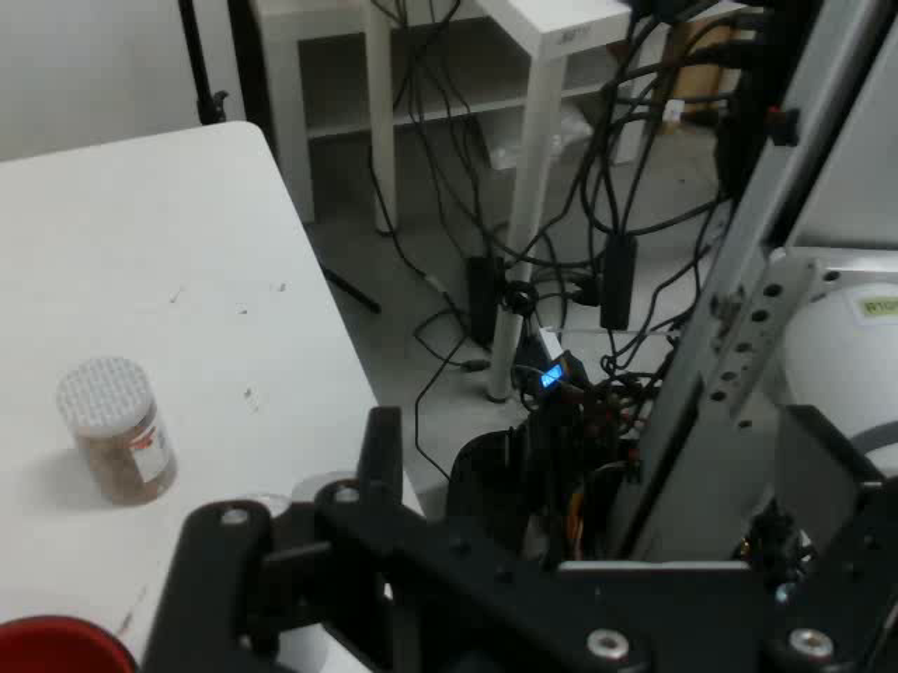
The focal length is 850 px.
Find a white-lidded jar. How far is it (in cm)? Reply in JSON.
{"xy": [104, 398], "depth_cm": 62.2}
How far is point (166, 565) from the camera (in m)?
0.670
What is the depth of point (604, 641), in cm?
9.7
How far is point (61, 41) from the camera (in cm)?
120.8
